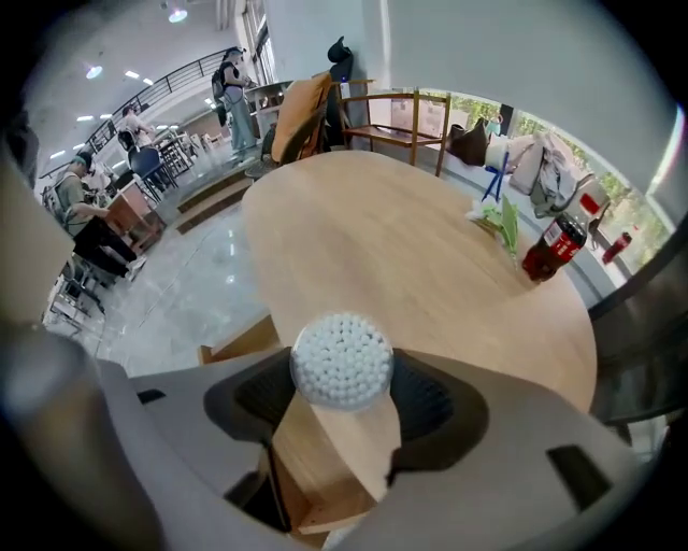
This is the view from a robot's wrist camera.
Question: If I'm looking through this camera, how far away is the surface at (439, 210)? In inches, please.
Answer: About 11.6 inches.

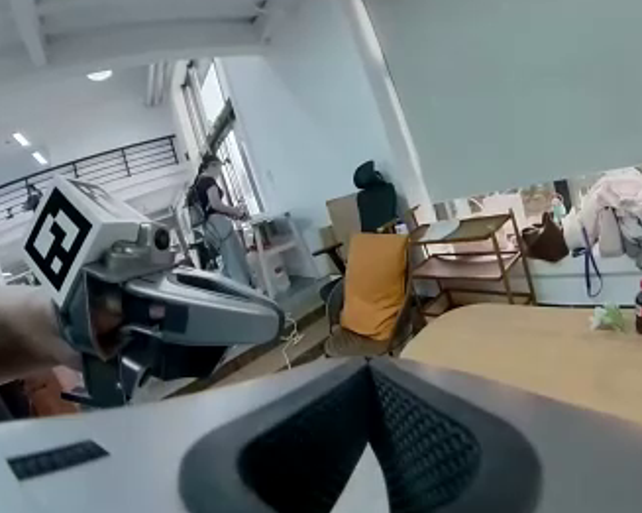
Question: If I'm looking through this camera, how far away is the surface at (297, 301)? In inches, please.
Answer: About 104.4 inches.

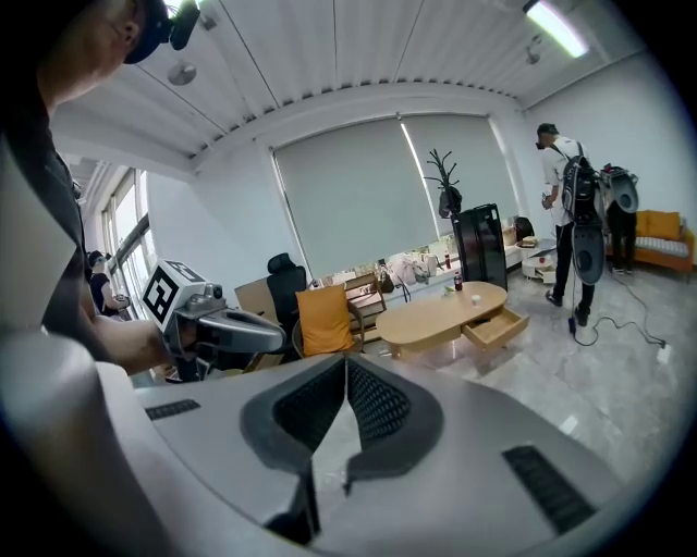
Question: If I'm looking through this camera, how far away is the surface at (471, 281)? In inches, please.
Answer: About 62.0 inches.

